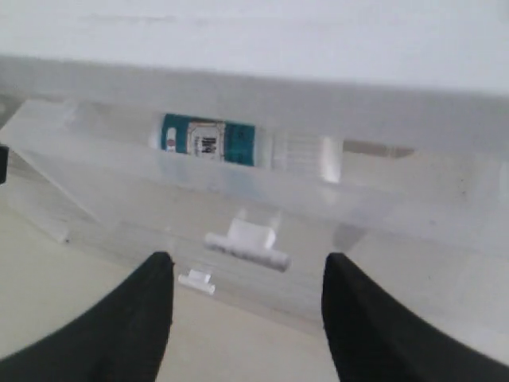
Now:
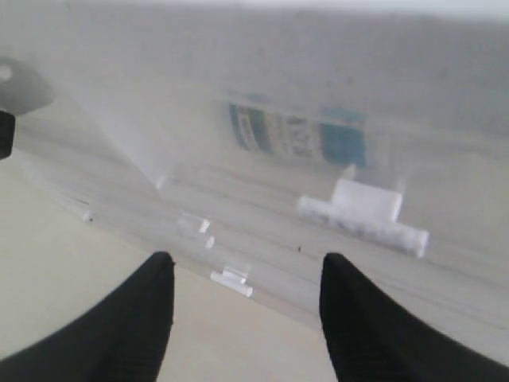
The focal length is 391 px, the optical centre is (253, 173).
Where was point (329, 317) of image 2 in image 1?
on the gripper
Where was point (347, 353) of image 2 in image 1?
on the gripper
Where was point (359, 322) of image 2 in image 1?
on the gripper
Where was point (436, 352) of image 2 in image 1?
on the gripper
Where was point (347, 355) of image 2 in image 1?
on the gripper
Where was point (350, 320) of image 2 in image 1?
on the gripper
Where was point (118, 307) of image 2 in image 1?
on the gripper
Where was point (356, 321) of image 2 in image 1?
on the gripper
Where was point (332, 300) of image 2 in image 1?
on the gripper
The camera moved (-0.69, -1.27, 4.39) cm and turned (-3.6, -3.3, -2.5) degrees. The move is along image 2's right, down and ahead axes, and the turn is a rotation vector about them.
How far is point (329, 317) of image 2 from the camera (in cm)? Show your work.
Same point in image 1: it moves with the camera, so can't triangulate
Depth ≈ 11.0 cm
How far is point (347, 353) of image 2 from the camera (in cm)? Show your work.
Same point in image 1: it moves with the camera, so can't triangulate
Depth ≈ 9.5 cm
